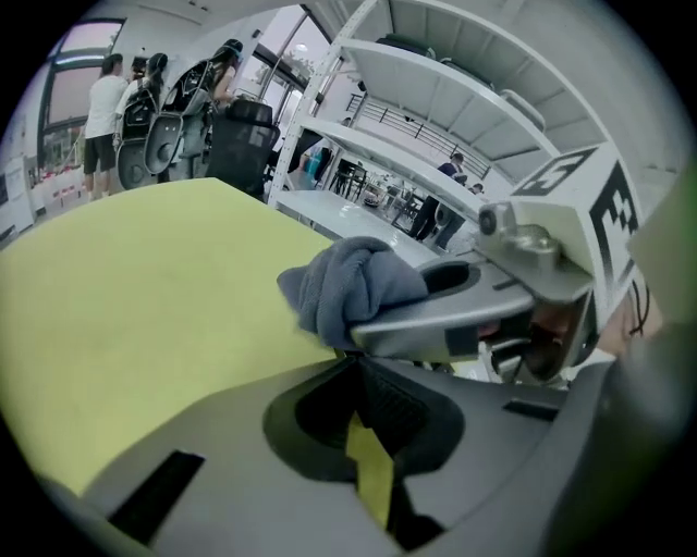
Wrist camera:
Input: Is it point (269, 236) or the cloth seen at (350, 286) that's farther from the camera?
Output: Point (269, 236).
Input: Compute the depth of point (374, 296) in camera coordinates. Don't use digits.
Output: Eight centimetres.
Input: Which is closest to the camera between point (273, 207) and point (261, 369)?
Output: Point (261, 369).
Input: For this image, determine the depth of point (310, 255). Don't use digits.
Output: Twenty-three centimetres.
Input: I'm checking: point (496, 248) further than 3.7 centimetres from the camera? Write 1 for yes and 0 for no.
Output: 1
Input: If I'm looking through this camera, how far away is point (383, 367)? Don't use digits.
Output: Nine centimetres.
